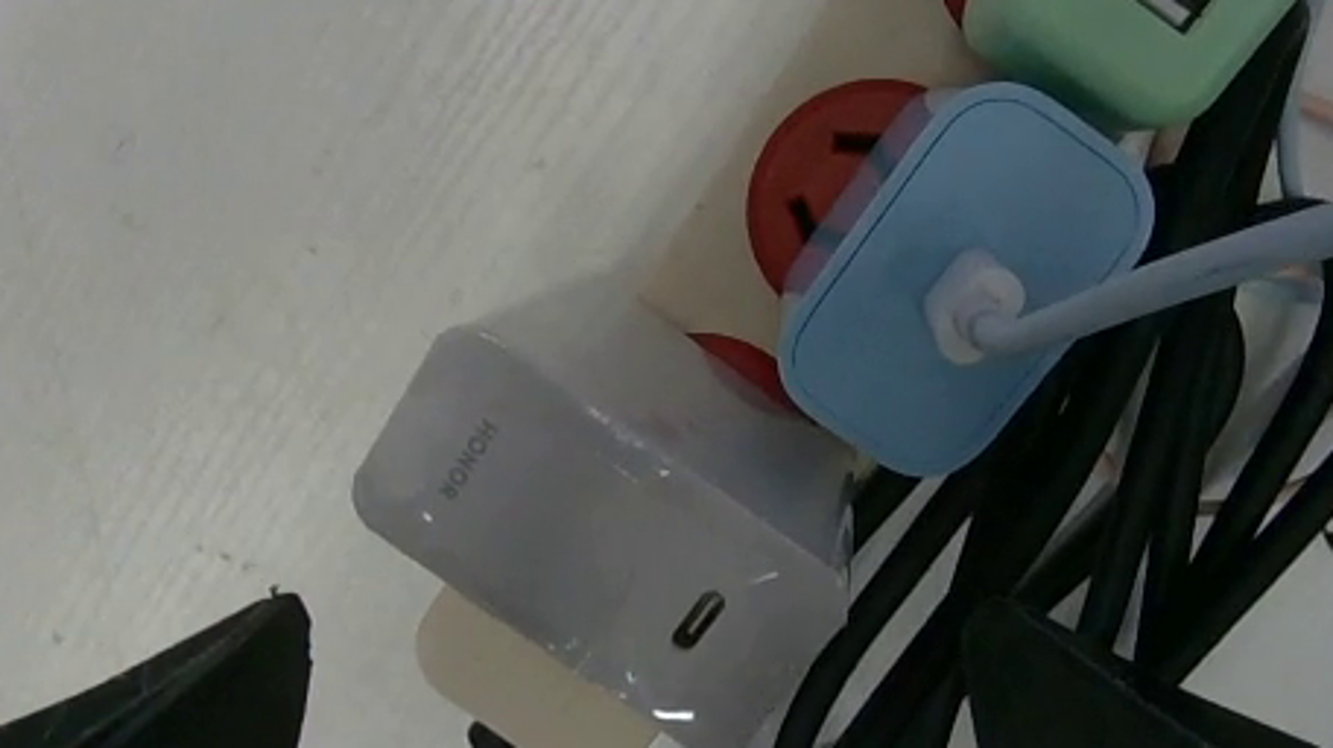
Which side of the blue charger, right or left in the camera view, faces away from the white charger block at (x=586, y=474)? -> right
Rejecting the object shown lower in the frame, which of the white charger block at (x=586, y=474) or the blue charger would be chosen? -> the blue charger
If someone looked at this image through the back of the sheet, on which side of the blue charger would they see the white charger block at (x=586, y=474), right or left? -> right
